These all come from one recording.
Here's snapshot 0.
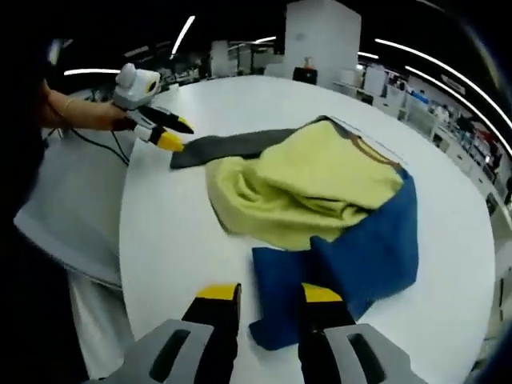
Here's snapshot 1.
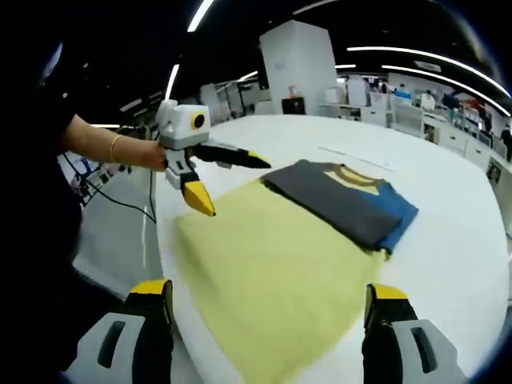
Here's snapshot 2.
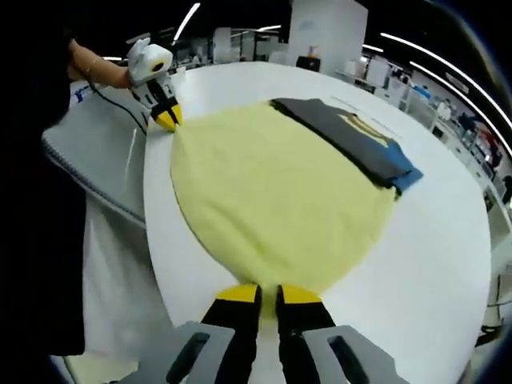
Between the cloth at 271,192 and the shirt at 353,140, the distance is 19.7 centimeters.
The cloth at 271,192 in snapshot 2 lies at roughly 17.7 centimeters from the camera.
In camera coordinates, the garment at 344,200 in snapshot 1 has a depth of 30.0 centimeters.
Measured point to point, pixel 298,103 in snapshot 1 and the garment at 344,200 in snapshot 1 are 279.2 centimeters apart.
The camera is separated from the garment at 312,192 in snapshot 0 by 17.4 centimeters.
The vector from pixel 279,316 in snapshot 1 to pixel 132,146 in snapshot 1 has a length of 35.5 centimeters.
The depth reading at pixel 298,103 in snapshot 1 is 245.9 centimeters.
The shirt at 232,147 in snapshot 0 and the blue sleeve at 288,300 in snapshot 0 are 25.7 centimeters apart.
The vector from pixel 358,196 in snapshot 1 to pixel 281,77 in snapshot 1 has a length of 327.3 centimeters.
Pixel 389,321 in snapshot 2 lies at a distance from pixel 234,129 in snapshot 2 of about 32.8 centimeters.
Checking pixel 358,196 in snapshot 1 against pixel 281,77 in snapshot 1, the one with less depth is pixel 358,196 in snapshot 1.
